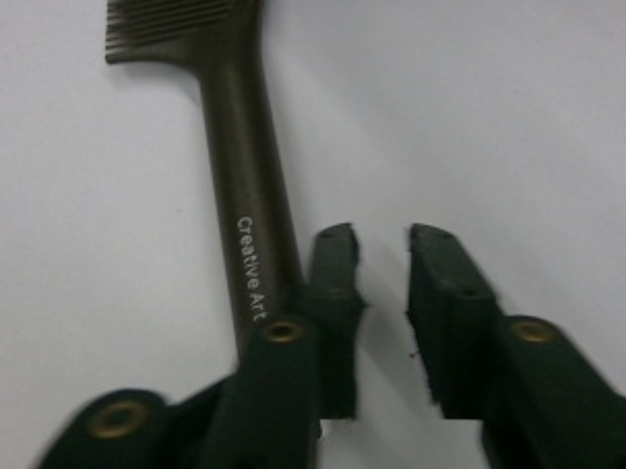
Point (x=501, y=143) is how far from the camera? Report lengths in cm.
14 cm
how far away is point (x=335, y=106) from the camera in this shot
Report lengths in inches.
5 in
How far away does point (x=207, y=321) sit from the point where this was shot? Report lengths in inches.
5 in
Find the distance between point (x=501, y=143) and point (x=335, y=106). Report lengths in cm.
5 cm
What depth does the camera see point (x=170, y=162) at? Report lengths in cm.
14 cm
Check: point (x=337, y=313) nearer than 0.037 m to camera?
nope
